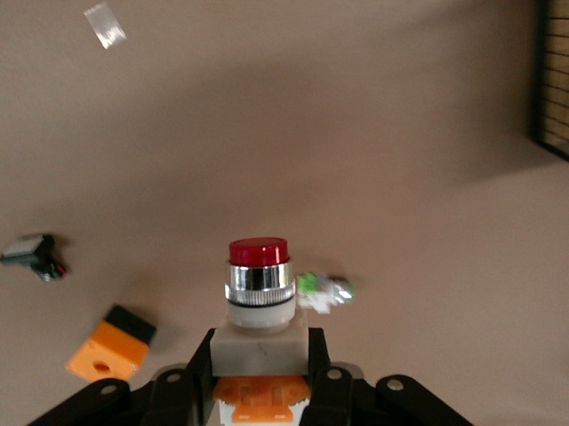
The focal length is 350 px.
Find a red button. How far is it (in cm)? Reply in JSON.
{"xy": [261, 252], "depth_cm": 13.2}
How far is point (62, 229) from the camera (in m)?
0.409
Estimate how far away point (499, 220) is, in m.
0.366
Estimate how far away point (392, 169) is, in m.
0.345
